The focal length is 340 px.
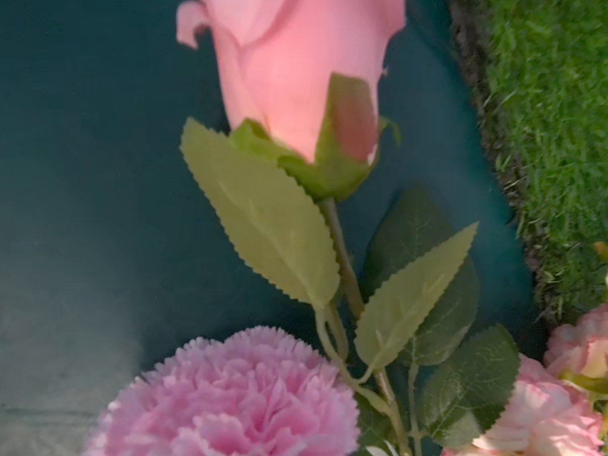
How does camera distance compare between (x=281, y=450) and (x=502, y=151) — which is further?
(x=502, y=151)

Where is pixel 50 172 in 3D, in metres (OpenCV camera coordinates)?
(-0.065, -0.013, 0.108)

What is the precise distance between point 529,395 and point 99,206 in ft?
0.525

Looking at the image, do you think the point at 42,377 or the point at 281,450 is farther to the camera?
the point at 42,377

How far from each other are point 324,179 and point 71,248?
0.073 meters

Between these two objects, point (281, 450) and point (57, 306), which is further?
point (57, 306)

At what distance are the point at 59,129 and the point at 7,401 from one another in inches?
2.80

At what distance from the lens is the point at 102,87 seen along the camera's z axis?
110 millimetres

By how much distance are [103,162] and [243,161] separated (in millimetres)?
43

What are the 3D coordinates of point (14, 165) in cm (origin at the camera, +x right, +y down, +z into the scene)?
(-7.2, -1.4, 10.7)

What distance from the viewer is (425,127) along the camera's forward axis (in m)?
0.133

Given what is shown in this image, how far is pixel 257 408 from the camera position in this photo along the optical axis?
0.272 feet

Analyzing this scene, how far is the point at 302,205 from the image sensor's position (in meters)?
0.095

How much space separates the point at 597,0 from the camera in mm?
142

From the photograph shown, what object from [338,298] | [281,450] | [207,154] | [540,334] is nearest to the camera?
[281,450]

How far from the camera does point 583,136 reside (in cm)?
14.5

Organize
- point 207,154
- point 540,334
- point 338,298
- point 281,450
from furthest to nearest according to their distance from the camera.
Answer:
point 540,334
point 338,298
point 207,154
point 281,450

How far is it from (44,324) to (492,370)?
0.143m

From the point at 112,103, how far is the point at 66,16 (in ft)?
0.067

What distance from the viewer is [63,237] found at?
109mm

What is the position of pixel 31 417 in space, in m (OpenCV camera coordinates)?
(-0.076, 0.052, 0.109)

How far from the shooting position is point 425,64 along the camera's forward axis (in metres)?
0.132

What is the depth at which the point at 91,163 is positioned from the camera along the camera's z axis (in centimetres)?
11.0
